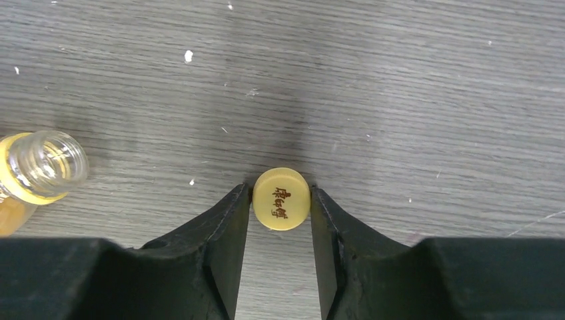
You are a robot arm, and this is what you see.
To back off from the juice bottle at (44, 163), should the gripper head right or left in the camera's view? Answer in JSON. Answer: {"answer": "right"}
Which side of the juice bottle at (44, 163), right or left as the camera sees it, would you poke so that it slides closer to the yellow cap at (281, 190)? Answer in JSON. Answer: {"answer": "left"}
